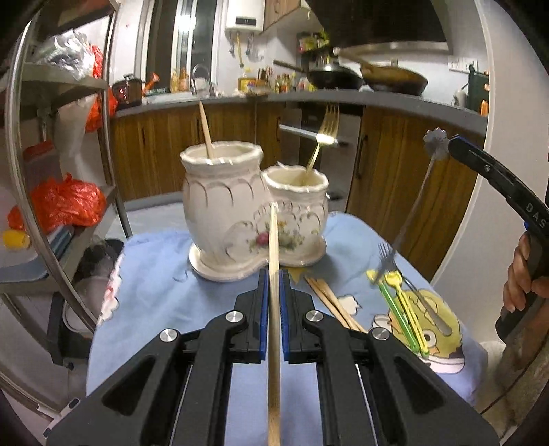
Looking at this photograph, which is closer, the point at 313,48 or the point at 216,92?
the point at 313,48

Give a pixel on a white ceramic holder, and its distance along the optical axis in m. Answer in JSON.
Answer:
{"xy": [240, 220], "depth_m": 0.201}

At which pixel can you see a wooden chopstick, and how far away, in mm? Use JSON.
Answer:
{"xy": [273, 240], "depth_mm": 150}

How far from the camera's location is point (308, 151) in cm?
90.1

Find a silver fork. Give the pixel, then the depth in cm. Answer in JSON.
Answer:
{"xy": [410, 212], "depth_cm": 47.7}

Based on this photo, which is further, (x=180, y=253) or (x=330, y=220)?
(x=330, y=220)

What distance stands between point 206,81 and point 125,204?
128.3cm

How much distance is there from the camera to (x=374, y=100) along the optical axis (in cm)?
47.1

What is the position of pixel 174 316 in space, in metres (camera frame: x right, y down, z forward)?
(-0.104, 0.097, 0.192)

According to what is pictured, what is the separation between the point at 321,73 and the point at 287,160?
540 millimetres

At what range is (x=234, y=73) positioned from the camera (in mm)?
1602

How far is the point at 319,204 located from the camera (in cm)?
23.4

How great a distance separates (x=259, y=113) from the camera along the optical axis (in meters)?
1.34

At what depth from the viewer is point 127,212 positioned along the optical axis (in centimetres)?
138.1

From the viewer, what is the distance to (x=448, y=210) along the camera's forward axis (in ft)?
1.21

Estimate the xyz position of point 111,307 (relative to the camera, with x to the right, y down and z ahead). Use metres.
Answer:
(-0.185, 0.096, 0.177)

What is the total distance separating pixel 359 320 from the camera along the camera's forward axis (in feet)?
0.68

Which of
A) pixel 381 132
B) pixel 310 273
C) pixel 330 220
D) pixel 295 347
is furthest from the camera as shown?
pixel 381 132

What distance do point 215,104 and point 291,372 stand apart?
1.53 m

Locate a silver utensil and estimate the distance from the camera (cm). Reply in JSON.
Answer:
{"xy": [432, 311], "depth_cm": 20.2}

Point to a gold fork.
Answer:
(326, 130)

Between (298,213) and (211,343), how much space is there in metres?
0.18
